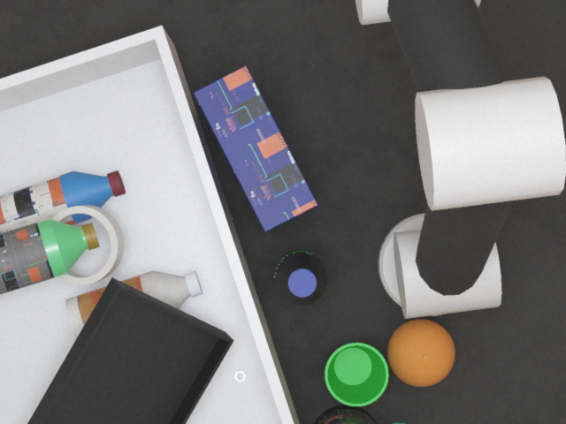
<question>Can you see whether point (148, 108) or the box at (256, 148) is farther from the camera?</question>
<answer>Point (148, 108) is farther.</answer>
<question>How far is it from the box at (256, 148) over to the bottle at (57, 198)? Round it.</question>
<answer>That's roughly 0.3 m.</answer>
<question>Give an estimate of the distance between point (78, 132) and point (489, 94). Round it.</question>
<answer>0.7 m</answer>
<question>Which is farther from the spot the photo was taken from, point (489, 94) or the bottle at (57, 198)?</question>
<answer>The bottle at (57, 198), by depth.</answer>
